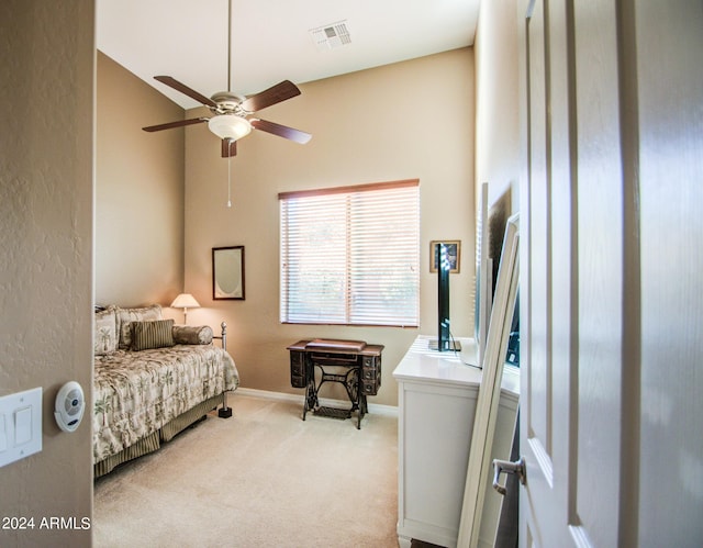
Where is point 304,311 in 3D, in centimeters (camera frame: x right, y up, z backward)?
(-56, -45, -388)

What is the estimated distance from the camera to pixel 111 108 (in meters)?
3.54

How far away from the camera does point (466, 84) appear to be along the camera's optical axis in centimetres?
328

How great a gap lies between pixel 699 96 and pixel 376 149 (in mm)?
3538

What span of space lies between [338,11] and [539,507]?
349 cm

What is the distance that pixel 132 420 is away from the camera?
236cm

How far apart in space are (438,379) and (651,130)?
142 cm

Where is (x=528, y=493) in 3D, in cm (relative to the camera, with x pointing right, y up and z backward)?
(43, -53, -78)

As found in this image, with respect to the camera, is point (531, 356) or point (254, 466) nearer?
point (531, 356)

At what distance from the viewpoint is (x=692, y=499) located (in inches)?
10.8

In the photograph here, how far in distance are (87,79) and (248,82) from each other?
3.67m

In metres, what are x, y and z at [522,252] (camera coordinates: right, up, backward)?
(0.48, 0.06, -0.91)

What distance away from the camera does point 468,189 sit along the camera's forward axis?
10.8 feet

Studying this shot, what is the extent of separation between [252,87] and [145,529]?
427cm

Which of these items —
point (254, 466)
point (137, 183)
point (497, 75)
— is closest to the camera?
point (497, 75)

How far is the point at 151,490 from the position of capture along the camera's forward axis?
217 cm

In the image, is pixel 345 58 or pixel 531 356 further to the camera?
pixel 345 58

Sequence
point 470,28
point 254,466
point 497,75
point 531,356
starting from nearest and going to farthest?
point 531,356, point 497,75, point 254,466, point 470,28

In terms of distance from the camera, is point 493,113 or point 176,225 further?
point 176,225

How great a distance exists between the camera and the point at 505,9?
5.37ft

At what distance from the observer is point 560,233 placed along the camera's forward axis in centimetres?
59

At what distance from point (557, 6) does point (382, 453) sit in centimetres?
288

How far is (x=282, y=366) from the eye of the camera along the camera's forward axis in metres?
3.89
